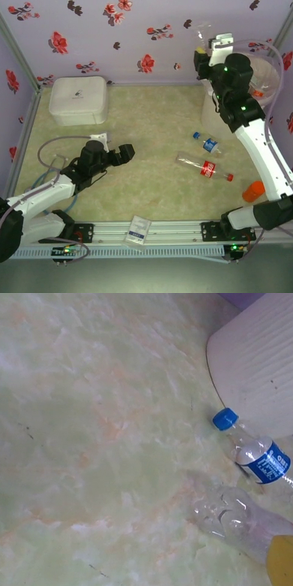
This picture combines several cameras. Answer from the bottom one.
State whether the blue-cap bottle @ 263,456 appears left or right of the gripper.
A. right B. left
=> A. right
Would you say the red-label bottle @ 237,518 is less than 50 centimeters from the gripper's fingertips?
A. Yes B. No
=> A. Yes
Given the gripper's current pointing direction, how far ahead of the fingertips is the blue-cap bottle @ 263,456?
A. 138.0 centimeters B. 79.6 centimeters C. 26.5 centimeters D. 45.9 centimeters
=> C. 26.5 centimeters
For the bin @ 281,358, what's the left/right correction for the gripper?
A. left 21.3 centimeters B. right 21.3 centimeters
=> B. right 21.3 centimeters
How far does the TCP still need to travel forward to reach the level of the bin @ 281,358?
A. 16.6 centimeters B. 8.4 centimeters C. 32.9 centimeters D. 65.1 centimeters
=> C. 32.9 centimeters
